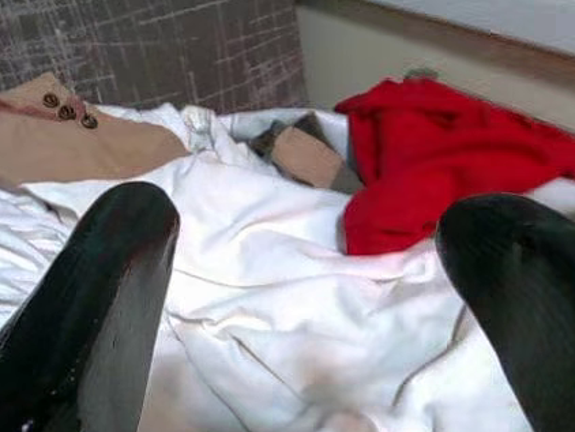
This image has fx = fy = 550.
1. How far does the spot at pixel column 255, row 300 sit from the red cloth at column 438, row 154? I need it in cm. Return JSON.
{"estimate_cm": 12.1}
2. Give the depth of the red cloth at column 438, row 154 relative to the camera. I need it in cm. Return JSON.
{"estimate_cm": 28.9}
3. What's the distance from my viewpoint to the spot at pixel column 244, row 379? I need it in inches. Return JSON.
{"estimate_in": 9.2}
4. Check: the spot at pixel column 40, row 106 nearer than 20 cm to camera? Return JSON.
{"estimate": false}
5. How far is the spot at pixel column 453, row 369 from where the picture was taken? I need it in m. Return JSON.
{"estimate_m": 0.216}
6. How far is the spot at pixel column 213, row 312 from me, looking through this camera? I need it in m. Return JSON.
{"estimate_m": 0.261}
